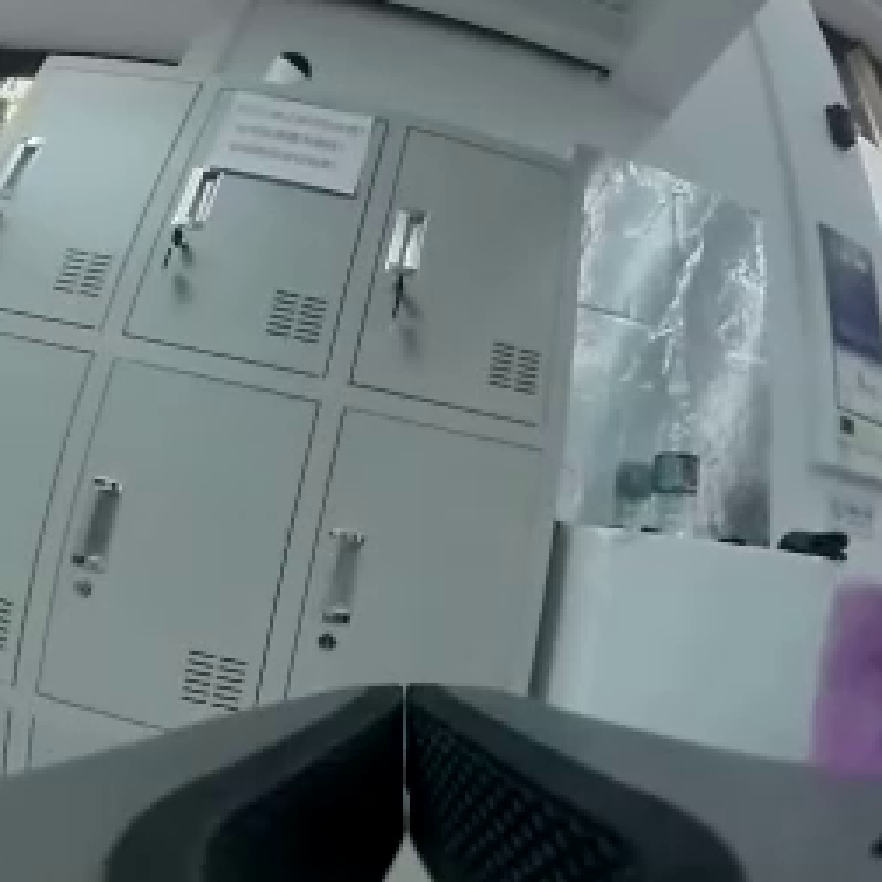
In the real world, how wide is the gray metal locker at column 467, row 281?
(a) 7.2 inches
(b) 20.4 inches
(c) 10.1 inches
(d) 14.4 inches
(c) 10.1 inches
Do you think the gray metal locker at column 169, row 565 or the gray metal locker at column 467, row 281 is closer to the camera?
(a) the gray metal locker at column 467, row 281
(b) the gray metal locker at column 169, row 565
(b) the gray metal locker at column 169, row 565
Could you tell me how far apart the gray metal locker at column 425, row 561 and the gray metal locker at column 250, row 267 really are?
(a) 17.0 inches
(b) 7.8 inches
(a) 17.0 inches
